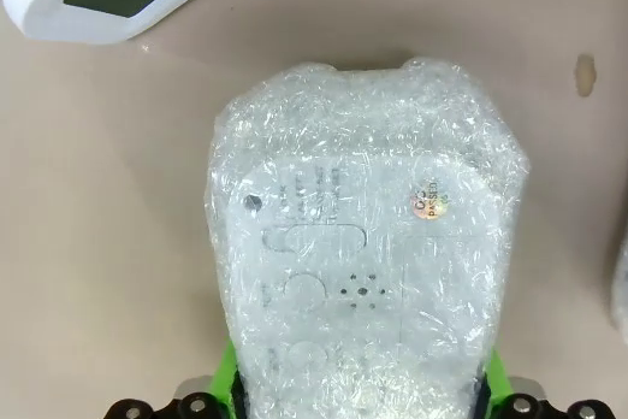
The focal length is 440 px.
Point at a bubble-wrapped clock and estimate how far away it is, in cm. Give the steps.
Position in the image: (361, 279)
Edge pixels: (218, 273), (505, 277)
Apparent span = √((505 - 218)² + (277 - 273)²) = 287 px
True span ≈ 7.1 cm
Distance from the camera = focal length × true span / apparent span = 440 × 7.1 / 287 = 10.9 cm
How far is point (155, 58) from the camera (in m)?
0.14
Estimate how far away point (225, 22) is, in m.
0.14
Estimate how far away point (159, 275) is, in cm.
17.0
